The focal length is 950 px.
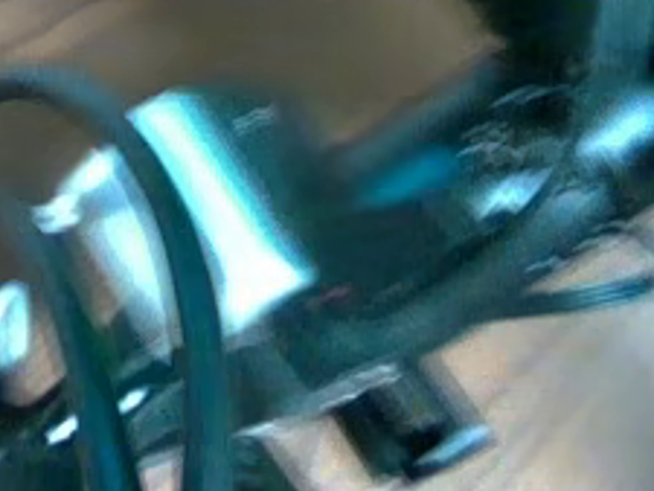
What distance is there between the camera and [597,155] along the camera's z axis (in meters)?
0.224

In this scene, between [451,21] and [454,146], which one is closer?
[454,146]

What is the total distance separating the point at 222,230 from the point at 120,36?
1.053 ft

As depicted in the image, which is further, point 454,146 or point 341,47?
point 341,47

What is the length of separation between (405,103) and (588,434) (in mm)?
179

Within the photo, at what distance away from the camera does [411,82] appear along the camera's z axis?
50.9cm

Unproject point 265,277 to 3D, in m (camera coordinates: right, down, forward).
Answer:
(-0.011, 0.005, 0.158)

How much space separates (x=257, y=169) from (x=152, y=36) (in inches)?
12.38

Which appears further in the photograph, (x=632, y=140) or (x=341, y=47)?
(x=341, y=47)

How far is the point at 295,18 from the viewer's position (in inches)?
19.48

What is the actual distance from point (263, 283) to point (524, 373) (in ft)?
1.096

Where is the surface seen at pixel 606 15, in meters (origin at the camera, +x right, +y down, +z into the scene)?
(0.054, -0.046, 0.196)

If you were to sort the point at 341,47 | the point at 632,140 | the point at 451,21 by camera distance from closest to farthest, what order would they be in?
the point at 632,140, the point at 341,47, the point at 451,21

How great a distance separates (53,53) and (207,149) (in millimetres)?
302

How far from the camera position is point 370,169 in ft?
0.763

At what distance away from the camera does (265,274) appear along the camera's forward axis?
6.22 inches

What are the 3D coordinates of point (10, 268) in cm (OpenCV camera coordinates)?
(-13.3, 1.0, 38.6)

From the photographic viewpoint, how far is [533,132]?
0.227 m

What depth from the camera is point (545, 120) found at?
0.225 metres

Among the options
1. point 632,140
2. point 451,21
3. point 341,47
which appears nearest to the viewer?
point 632,140

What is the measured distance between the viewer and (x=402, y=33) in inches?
20.44

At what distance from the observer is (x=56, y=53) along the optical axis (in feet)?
1.422
